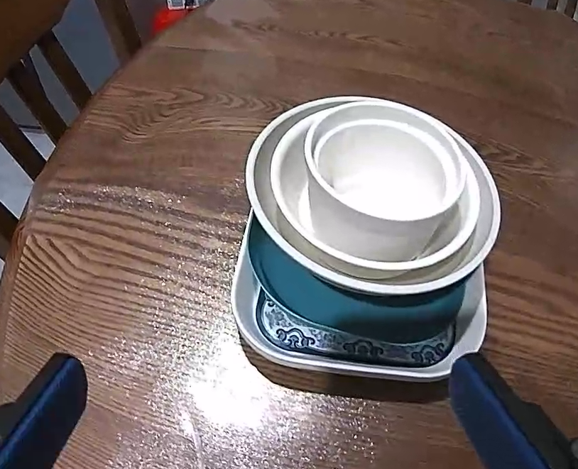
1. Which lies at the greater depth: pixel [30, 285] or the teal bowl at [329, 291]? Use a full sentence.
Ranking pixel [30, 285] and the teal bowl at [329, 291] by depth, the farther comes out as pixel [30, 285].
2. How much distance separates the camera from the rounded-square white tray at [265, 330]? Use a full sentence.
The z-distance from the camera to the rounded-square white tray at [265, 330] is 23.0 centimeters.
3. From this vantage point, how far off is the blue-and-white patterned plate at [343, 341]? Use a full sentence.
The distance from the camera to the blue-and-white patterned plate at [343, 341] comes out to 21.7 centimeters.
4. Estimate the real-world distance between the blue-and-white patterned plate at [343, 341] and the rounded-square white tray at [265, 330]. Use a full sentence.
In the real scene, the blue-and-white patterned plate at [343, 341] and the rounded-square white tray at [265, 330] are separated by 4.3 centimeters, point to point.
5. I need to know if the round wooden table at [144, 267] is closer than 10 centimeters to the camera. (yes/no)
no
